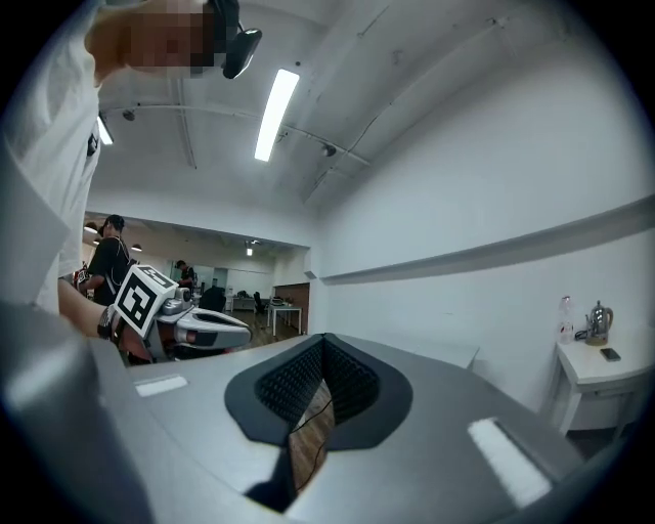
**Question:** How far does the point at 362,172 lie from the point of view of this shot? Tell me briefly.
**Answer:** Estimated at 239 cm.

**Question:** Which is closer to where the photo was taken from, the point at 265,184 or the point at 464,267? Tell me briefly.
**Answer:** Should be the point at 464,267.

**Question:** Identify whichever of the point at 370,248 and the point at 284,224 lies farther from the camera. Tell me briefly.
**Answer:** I think the point at 284,224.

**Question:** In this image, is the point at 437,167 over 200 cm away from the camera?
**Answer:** No

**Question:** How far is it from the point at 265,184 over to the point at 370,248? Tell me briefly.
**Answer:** Around 281 cm, point to point.

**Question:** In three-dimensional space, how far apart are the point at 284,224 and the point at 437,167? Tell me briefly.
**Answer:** About 295 cm, straight-line.

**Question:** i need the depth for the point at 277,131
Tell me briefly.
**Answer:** Somewhere near 148 cm.

